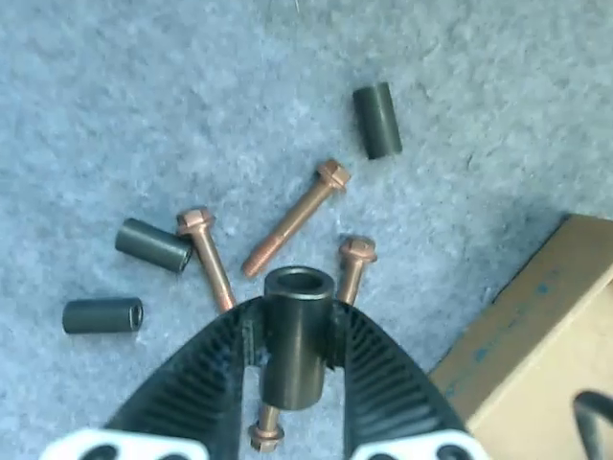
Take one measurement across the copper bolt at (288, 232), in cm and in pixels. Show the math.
True size ≈ 7.1 cm
Edge pixels: (258, 272), (340, 165)
Size in the image = √((340 - 258)² + (272 - 165)²) = 135 px
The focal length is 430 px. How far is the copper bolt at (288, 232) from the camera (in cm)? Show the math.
Distance = focal length × true size / size in the image = 430 × 7.1 / 135 = 22.6 cm
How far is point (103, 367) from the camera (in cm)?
23.7
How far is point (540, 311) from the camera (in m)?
0.21
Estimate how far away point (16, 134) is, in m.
0.21
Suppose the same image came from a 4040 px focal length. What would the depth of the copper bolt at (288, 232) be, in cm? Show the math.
Distance = focal length × true size / size in the image = 4040 × 7.1 / 135 = 212.5 cm
